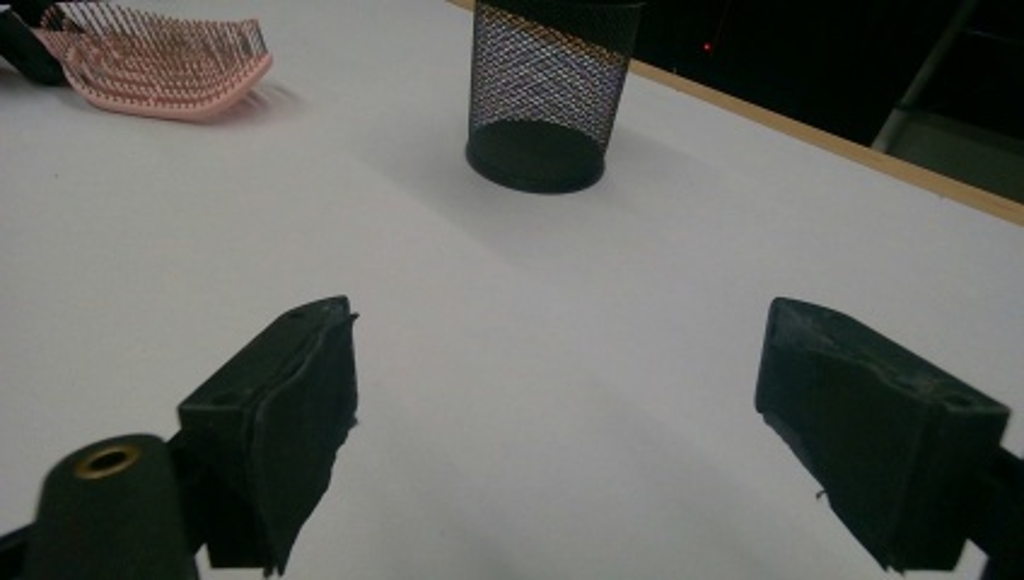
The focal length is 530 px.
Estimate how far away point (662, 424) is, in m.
0.179
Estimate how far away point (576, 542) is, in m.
0.146
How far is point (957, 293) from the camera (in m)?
0.254
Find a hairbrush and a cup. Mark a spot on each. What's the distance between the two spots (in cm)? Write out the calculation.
Hairbrush: at (155, 59), depth ≈ 31.5 cm
Cup: at (549, 90), depth ≈ 25.3 cm
Offset in the image plane ≈ 23.8 cm
Depth offset = 31.5 - 25.3 = 6.2 cm
Total distance = sqrt(offset in the image plane^2 + depth offset^2) = sqrt(23.8^2 + 6.2^2) = 24.6 cm
